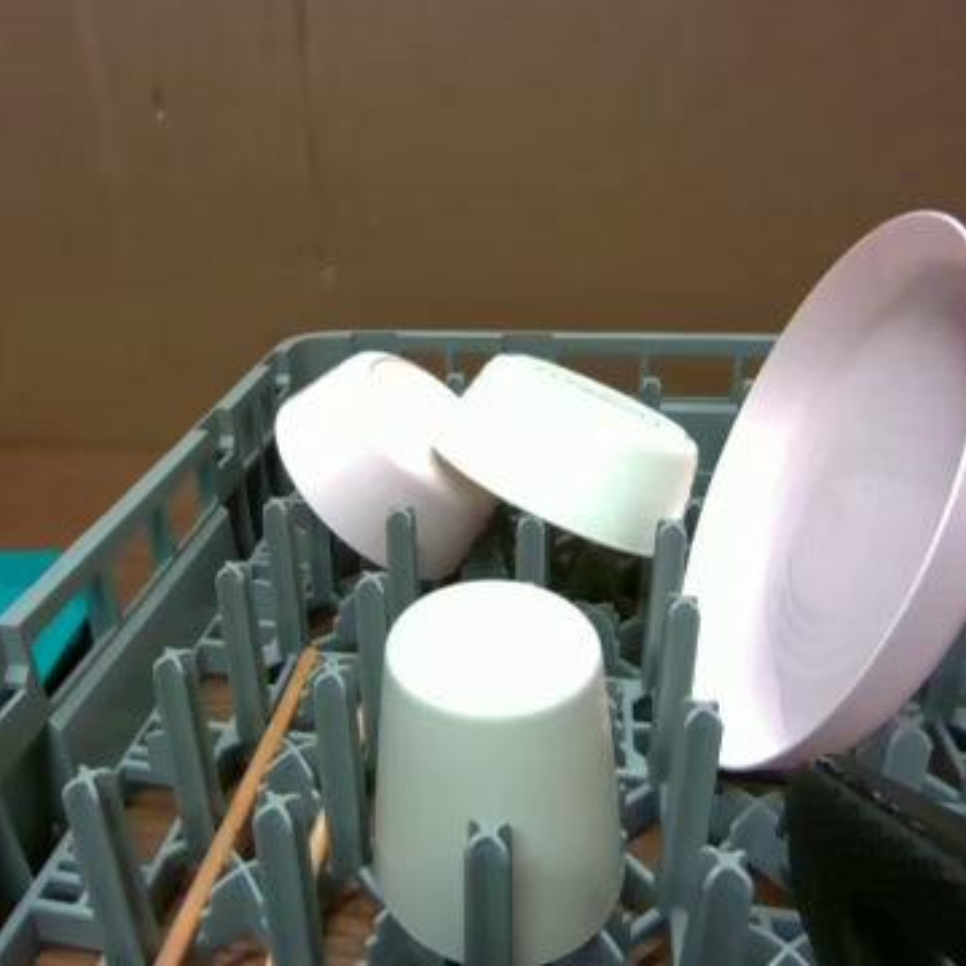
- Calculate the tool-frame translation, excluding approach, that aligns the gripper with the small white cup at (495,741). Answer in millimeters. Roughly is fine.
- 27 mm to the right / 68 mm down
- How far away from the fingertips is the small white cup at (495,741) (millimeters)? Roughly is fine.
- 114 mm
